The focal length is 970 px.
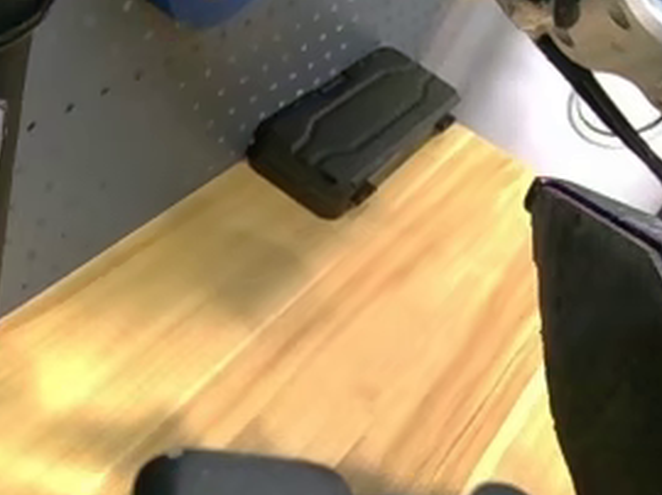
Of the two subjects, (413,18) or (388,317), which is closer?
(388,317)

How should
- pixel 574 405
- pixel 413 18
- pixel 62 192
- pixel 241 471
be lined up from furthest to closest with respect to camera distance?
pixel 413 18, pixel 62 192, pixel 574 405, pixel 241 471

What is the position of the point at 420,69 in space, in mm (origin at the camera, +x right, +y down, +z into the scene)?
(68, -139, 760)

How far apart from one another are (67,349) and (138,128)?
130 mm

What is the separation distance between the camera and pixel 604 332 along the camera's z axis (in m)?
0.11

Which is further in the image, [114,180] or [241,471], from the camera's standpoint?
[114,180]

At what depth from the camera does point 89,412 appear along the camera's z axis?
49.6cm

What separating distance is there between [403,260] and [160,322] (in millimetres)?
173

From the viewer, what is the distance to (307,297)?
596 millimetres

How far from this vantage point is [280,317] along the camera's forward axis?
578 millimetres

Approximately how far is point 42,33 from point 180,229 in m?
0.26

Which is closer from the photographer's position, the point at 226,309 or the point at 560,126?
the point at 226,309

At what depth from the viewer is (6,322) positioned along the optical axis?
0.52m

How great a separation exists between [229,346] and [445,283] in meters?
0.16

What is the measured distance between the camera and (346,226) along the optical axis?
653 millimetres

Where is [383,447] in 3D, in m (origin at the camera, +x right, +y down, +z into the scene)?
(0.025, 0.103, 0.529)

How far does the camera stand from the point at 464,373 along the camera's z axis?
583mm

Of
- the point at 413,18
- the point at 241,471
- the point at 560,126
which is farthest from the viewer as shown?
the point at 560,126

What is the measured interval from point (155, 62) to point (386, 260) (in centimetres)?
23.6

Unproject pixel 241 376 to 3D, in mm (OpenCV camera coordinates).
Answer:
(-51, 69, 539)

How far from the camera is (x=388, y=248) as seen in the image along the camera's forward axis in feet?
2.13

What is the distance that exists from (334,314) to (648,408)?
488 mm

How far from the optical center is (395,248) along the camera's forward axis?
650 millimetres
